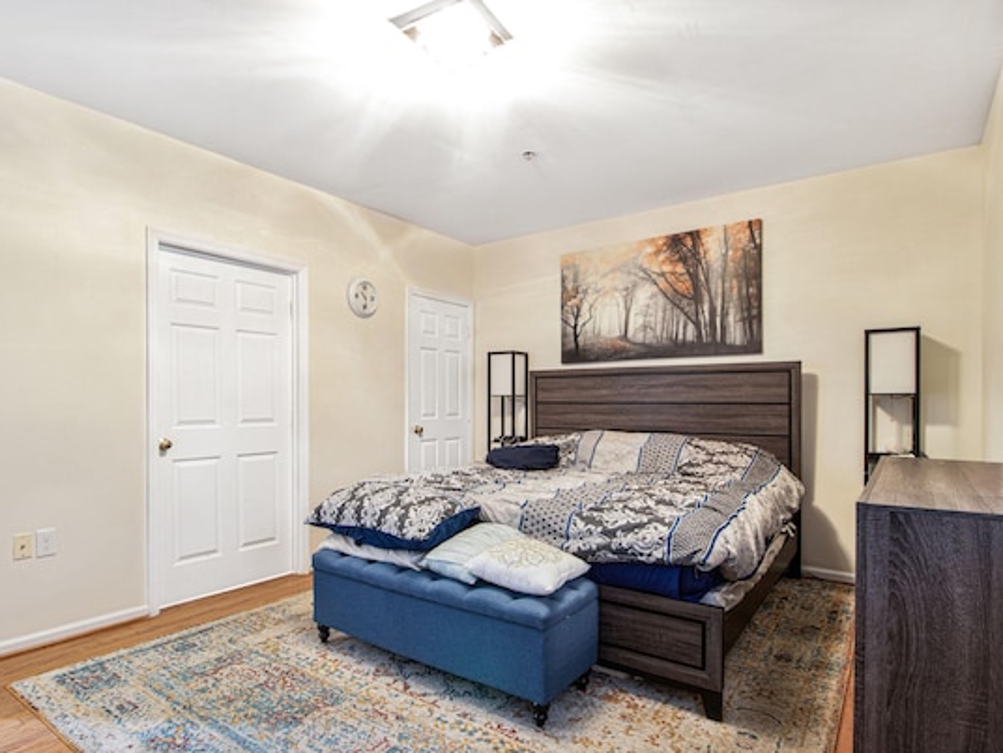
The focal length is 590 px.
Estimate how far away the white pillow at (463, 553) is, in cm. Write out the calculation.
Opposite edges: (419, 564), (522, 535)
Real size ≈ 41.1 cm
Size in pixels = √((522 - 419)² + (564 - 535)²) = 107 px
Depth = focal length · real size / size in pixels = 590 · 41.1 / 107 = 226.6 cm
